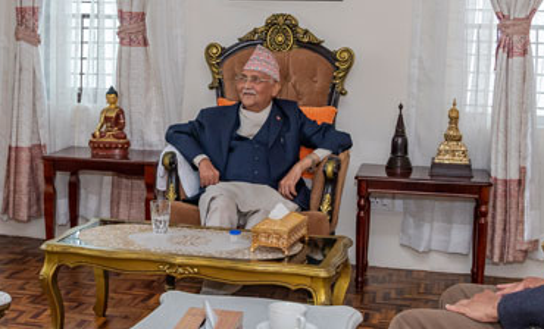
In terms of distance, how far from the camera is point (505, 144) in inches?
209

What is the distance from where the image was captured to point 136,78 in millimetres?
5681

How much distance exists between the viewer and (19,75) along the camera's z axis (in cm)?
573

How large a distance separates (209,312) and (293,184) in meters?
2.09

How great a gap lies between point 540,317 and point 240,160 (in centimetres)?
255

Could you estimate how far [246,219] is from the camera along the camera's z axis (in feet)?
15.3

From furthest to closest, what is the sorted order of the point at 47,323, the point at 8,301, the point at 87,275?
the point at 87,275 > the point at 47,323 > the point at 8,301

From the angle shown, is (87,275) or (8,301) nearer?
(8,301)

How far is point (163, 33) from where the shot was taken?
5.72m

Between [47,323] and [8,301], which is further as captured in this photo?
[47,323]

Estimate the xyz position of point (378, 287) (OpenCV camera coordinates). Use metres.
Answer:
(0.54, 0.63, 5.21)

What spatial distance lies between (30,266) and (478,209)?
2361 mm

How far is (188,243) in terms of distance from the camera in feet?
12.8

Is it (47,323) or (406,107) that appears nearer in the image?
(47,323)

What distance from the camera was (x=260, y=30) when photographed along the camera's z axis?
17.9 feet

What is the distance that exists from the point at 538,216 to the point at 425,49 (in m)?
1.08

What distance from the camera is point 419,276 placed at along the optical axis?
547cm

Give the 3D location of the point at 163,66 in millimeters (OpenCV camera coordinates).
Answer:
(-626, -565, 5738)

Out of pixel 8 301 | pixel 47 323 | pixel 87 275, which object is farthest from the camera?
pixel 87 275

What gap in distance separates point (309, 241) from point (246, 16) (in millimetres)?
2038

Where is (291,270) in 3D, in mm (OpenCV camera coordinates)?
(68, 380, 3587)

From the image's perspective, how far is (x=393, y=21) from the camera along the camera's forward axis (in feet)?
18.1

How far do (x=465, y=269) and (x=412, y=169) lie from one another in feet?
2.22
